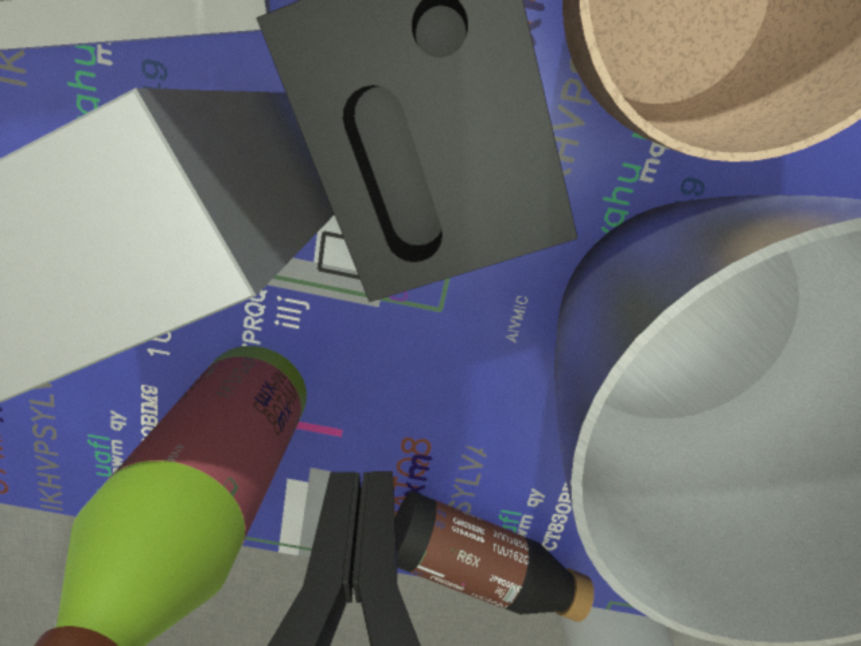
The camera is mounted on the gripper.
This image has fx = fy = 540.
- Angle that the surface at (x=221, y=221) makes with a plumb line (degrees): 1
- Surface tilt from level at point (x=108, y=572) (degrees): 63
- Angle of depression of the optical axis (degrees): 67
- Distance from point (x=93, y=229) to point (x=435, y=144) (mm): 140
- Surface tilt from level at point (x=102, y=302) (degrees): 0
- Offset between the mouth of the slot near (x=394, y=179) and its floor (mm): 33
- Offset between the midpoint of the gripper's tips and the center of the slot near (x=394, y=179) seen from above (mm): 58
